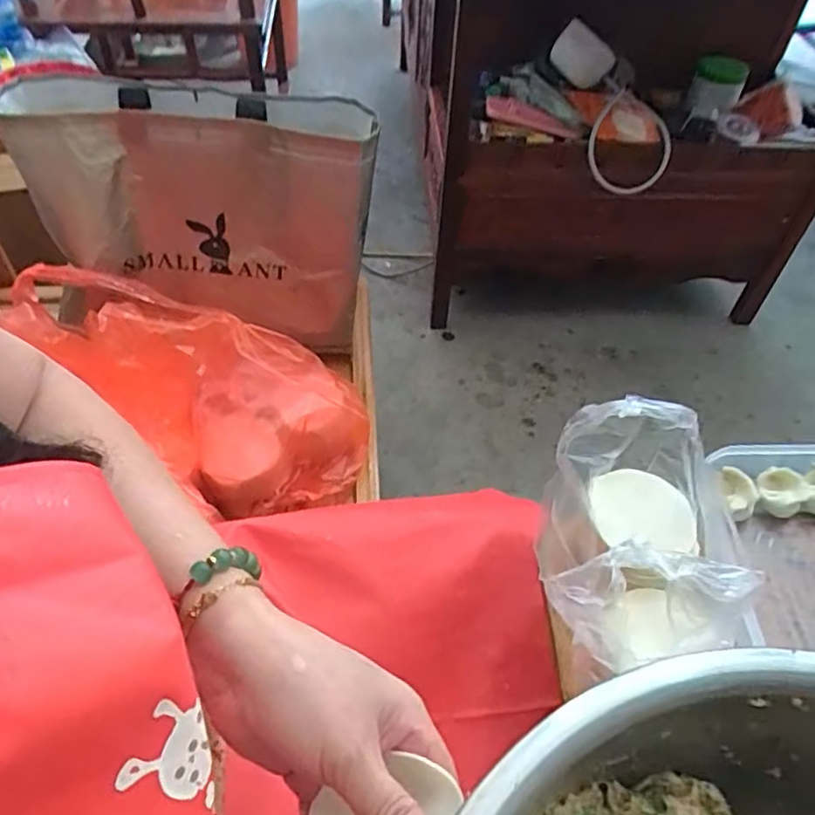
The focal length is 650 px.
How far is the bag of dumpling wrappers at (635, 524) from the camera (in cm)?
41.0
